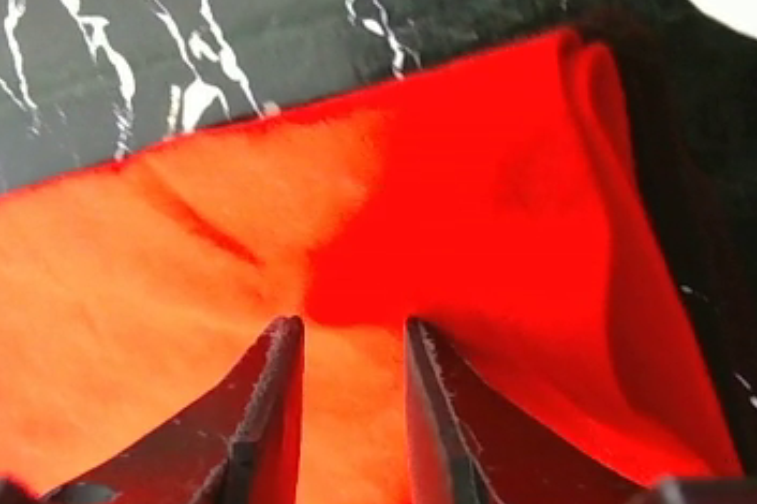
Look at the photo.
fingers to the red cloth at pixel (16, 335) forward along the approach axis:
6.0 cm
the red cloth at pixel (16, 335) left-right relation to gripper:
left
